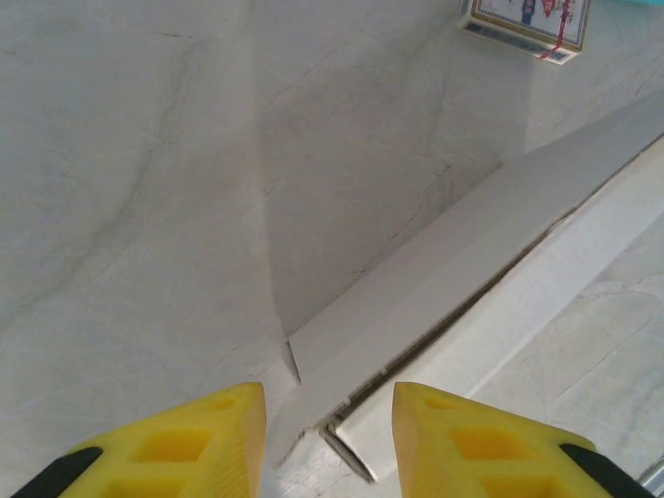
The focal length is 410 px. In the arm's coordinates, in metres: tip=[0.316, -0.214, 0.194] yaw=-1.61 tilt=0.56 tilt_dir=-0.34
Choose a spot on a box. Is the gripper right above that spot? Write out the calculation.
Box: at (545, 28)
Going straight down, the gripper lands at: (277, 326)
Offset right in the picture ~ 0.182 m
Offset up in the picture ~ 0.203 m
Picture right, in the arm's axes = (cos(yaw), sin(yaw)) = (cos(-1.61), sin(-1.61)) = (-0.039, -0.999)
Picture up, in the arm's axes = (-sin(yaw), cos(yaw)) = (0.999, -0.039)
Move = offset right * picture right + offset up * picture up = 0.182 * (-0.039, -0.999) + 0.203 * (0.999, -0.039) = (0.196, -0.190) m
Goal = tip + move = (0.316, -0.214) + (0.196, -0.190) = (0.512, -0.404) m
Length of the move = sqrt(0.196**2 + (-0.190)**2) = 0.273 m
Lined up (within 0.02 m)? 0.273 >= 0.02, so no
